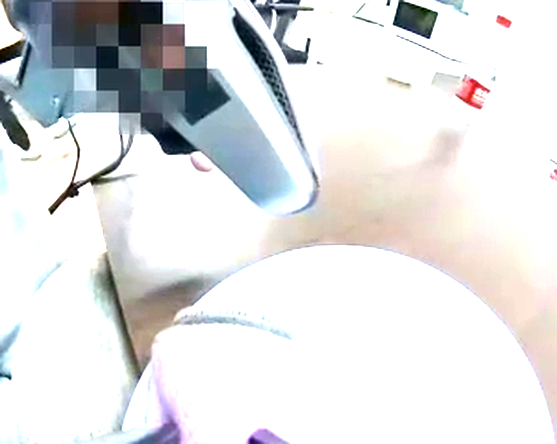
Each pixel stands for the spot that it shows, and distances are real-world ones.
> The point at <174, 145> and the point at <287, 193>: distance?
Approximately 6.3 cm.
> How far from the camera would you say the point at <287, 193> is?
I'd estimate 12.2 cm.
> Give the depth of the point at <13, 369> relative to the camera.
Close to 9.6 cm.
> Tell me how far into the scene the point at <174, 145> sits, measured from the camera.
About 13.8 cm.
